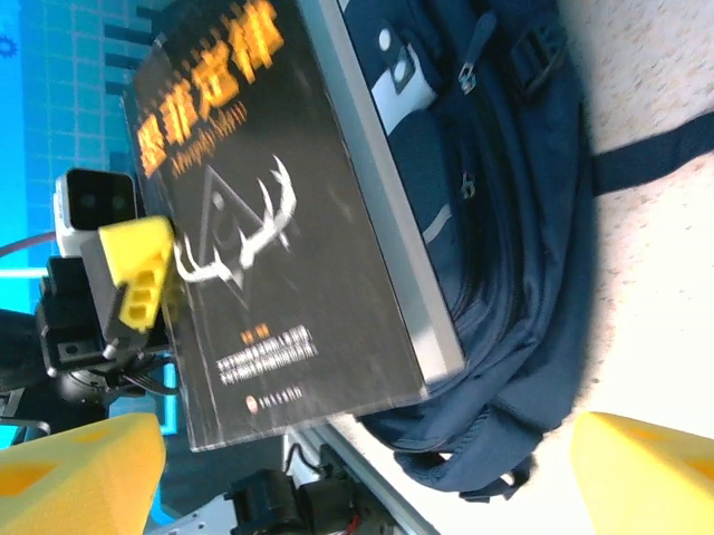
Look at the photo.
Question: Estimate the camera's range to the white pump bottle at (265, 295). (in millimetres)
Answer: The camera can't see the white pump bottle from here.

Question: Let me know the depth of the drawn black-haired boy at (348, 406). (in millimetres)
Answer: I don't see a drawn black-haired boy.

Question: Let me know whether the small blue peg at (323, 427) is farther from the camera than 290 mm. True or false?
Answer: There isn't a small blue peg in this view.

